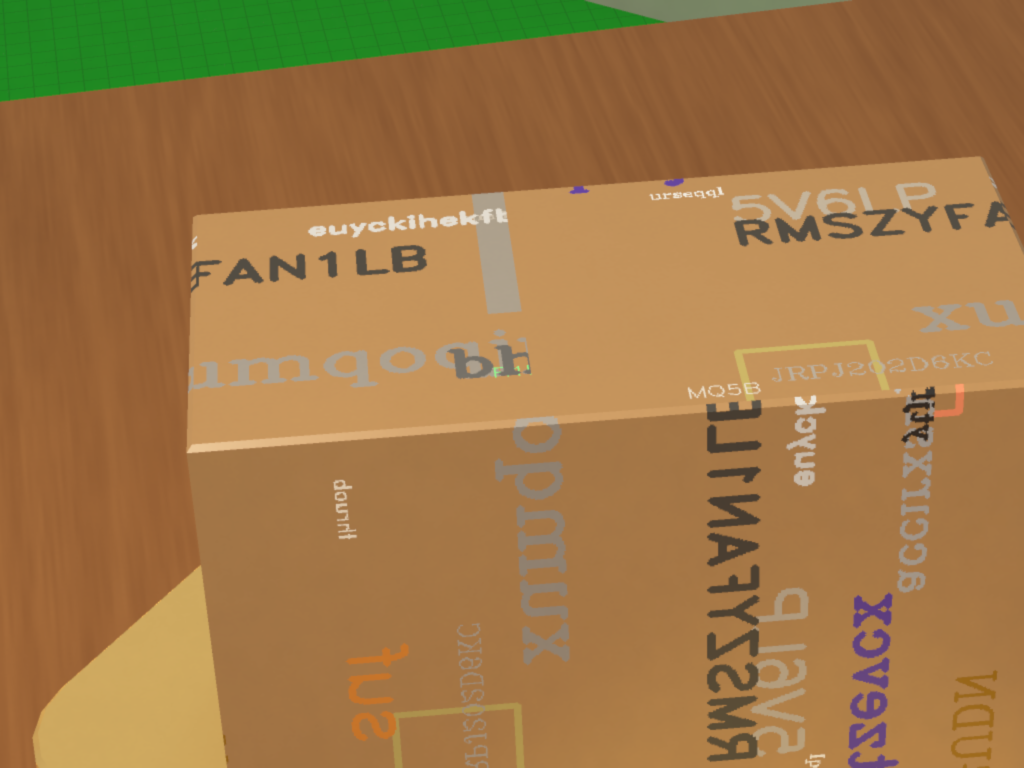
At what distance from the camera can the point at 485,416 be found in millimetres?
384

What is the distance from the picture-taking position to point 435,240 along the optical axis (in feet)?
1.388

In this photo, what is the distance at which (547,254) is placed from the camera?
0.418 metres

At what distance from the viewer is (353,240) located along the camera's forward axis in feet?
1.391

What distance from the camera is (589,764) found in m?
0.418

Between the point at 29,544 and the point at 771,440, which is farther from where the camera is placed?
the point at 29,544

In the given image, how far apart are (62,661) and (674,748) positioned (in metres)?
0.193

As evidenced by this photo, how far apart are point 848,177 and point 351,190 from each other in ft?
1.010

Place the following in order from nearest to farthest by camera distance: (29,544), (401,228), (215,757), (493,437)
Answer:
1. (493,437)
2. (401,228)
3. (215,757)
4. (29,544)

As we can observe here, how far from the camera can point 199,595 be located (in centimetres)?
49.1

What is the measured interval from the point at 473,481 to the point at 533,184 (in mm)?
344

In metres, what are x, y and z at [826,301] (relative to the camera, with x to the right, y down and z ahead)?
(0.045, -0.012, 0.405)

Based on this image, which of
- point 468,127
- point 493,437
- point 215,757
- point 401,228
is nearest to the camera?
point 493,437

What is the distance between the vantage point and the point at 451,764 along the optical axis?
0.416m

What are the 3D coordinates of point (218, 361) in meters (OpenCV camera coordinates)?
(-0.042, -0.003, 0.398)

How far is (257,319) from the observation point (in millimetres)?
407

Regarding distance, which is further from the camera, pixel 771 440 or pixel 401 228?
pixel 401 228

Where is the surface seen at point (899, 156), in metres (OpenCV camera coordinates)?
(0.101, -0.059, 0.730)

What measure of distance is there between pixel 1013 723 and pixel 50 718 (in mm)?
158

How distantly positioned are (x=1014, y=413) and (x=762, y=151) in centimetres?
35.2

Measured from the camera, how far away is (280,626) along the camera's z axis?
399mm

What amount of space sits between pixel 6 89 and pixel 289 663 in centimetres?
226.6

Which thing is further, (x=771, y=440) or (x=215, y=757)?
(x=215, y=757)
